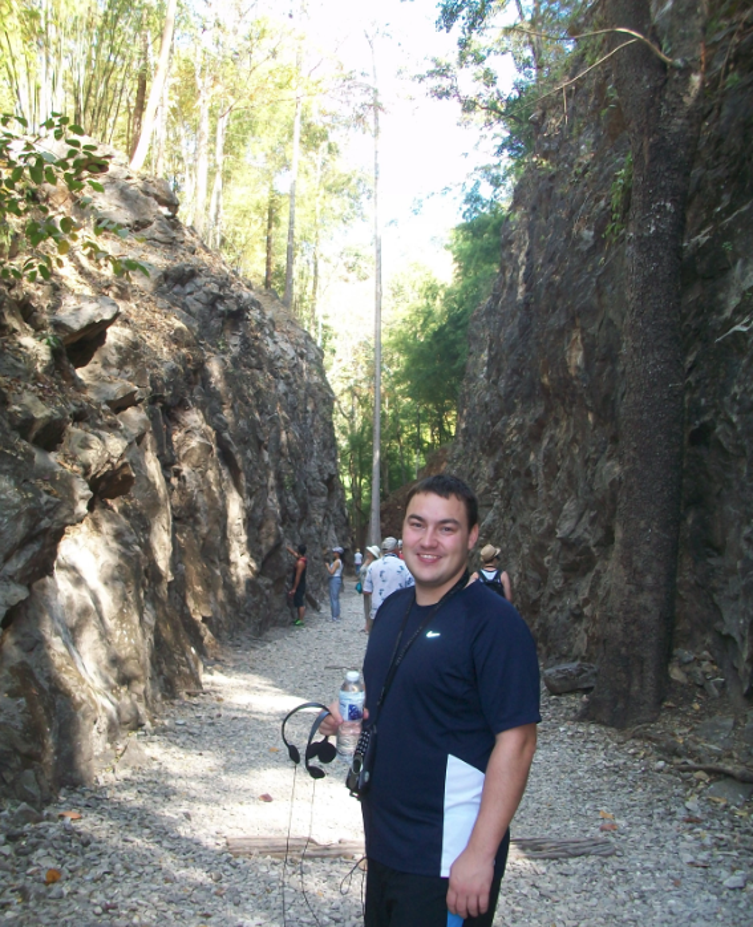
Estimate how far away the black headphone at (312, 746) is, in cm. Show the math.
Edges: (314, 702), (314, 779)
Physical span across the view ≈ 29.1 cm
Span in the image = 779 - 702 = 77 px
Focal length ≈ 770 px
Distance from the camera = focal length × physical span / span in the image = 770 × 29.1 / 77 = 291.0 cm
